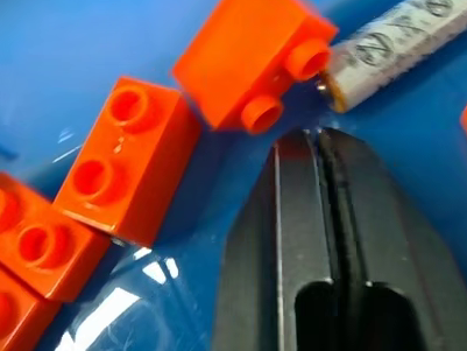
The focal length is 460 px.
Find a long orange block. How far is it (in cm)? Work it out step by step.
Location: (263, 41)
Opposite edges: (207, 21), (287, 88)
Span in pixels = sqrt((287 - 207)**2 + (88 - 21)**2) = 104 px
Physical span ~ 2.4 cm
Distance from the camera = focal length * physical span / span in pixels = 460 * 2.4 / 104 = 10.6 cm
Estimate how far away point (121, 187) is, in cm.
9.2
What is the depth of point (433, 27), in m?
0.106
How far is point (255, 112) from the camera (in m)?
0.102
